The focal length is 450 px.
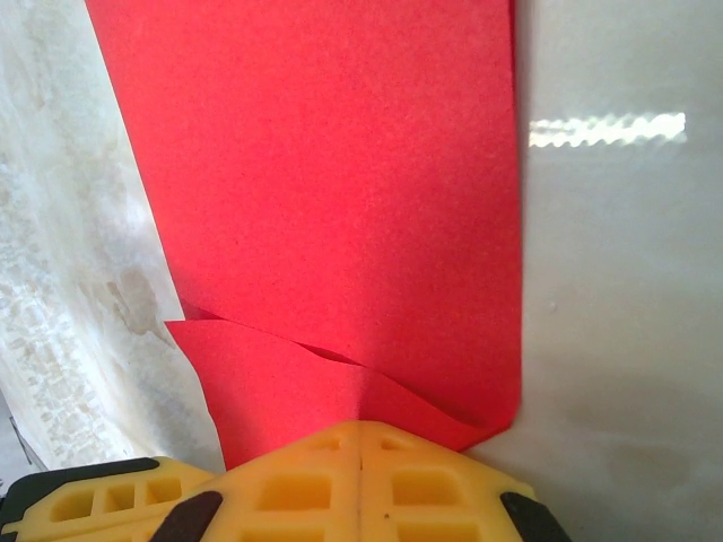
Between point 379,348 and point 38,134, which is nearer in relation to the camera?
point 379,348

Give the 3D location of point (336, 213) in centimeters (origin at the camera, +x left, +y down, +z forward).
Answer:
(0.4, -1.1, 7.6)

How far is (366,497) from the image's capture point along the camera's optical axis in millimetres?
62

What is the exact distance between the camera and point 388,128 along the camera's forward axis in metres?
0.064

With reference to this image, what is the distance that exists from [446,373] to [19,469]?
2.444 ft

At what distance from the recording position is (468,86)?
2.15 inches

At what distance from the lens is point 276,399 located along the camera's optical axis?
0.353 feet

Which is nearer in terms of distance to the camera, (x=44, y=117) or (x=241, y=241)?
(x=241, y=241)

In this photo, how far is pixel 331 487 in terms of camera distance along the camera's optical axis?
0.067 m

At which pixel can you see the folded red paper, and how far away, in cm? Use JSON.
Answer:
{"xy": [339, 192], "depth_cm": 7.4}

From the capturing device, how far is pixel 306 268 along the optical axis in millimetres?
86

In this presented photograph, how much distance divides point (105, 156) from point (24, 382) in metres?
0.362

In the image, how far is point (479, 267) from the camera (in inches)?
2.44

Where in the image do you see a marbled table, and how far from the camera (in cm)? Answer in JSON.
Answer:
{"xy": [621, 339], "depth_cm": 5.3}

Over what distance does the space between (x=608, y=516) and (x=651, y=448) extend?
0.014 m

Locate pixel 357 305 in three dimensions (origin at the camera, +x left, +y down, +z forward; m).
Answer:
(0.001, 0.005, 0.080)

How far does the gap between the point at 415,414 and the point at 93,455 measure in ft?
0.981

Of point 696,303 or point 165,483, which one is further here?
point 165,483

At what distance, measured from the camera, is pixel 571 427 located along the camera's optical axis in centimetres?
6.1
